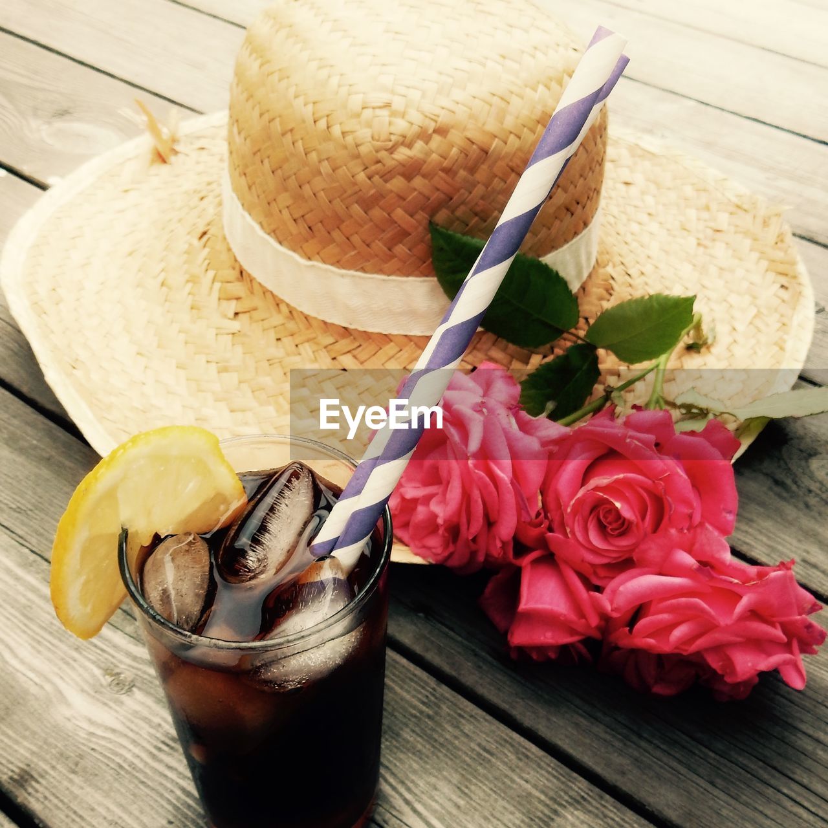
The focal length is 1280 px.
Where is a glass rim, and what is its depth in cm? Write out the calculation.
Location: (277, 640)
Endpoints: (157, 625), (388, 511)
Span in the image = sqrt((388 - 157)^2 + (625 - 511)^2) = 258 px
True span ≈ 6.6 cm
Distance from the camera = focal length * true span / span in the image = 1280 * 6.6 / 258 = 32.7 cm
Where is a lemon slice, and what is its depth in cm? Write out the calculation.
Location: (139, 505)
Endpoints: (53, 603), (213, 435)
Span in the image = sqrt((213 - 53)^2 + (603 - 435)^2) = 232 px
True span ≈ 6.3 cm
Distance from the camera = focal length * true span / span in the image = 1280 * 6.3 / 232 = 34.8 cm
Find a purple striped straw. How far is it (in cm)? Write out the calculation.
Location: (472, 300)
Endpoints: (331, 552), (617, 35)
Span in the image = sqrt((617 - 331)^2 + (552 - 35)^2) = 591 px
True span ≈ 16.4 cm
Distance from the camera = focal length * true span / span in the image = 1280 * 16.4 / 591 = 35.5 cm
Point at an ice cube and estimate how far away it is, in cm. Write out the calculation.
Location: (302, 617)
Endpoints: (281, 689), (339, 562)
Span in the image = sqrt((339 - 281)^2 + (689 - 562)^2) = 140 px
True span ≈ 3.7 cm
Distance from the camera = focal length * true span / span in the image = 1280 * 3.7 / 140 = 33.8 cm
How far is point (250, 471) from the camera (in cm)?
38.6
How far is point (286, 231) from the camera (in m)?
0.50
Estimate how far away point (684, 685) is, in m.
0.43
